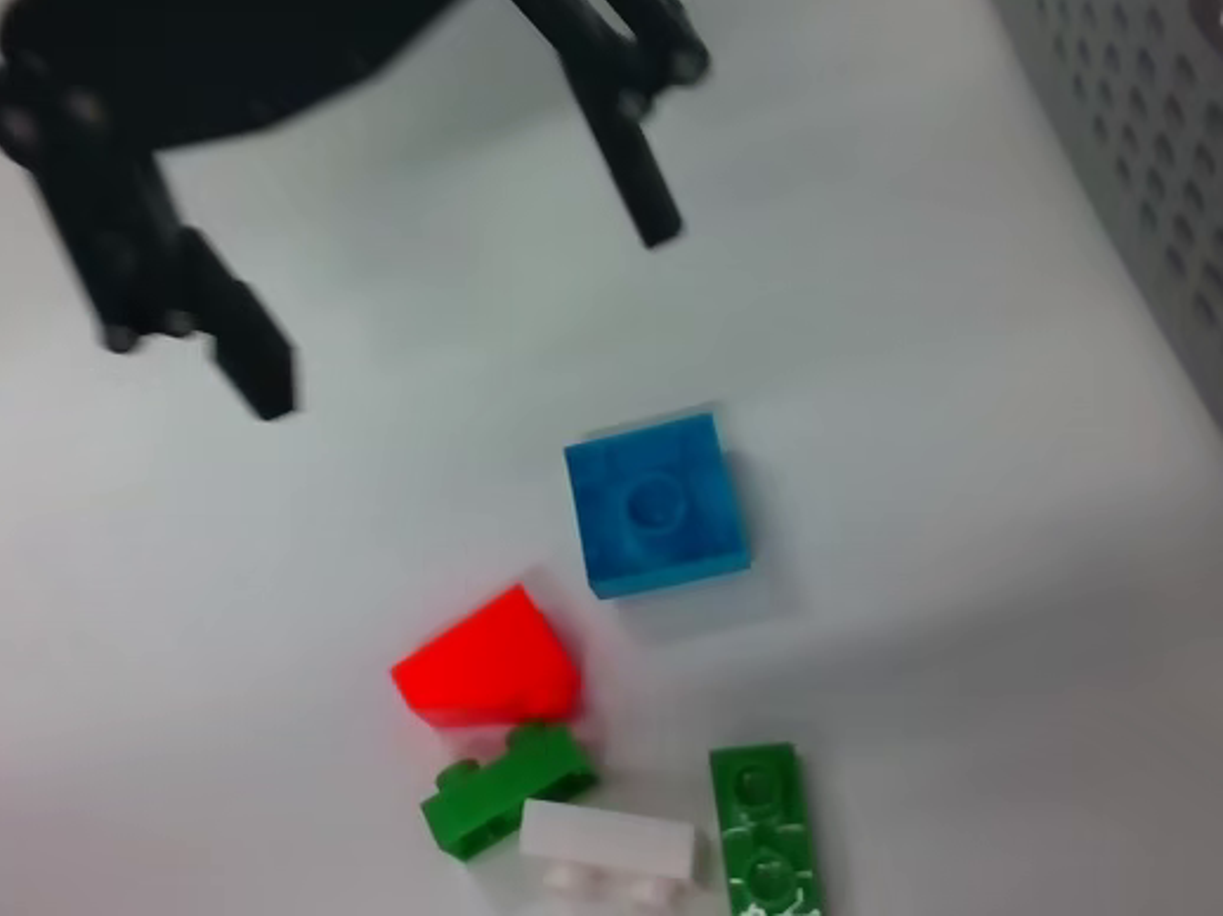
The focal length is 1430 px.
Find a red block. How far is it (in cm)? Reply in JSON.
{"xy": [496, 669], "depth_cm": 27.6}
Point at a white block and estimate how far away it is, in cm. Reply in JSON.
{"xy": [643, 855], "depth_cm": 25.2}
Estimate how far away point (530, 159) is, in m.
0.344
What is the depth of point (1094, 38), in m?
0.252
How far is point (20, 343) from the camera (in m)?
0.363
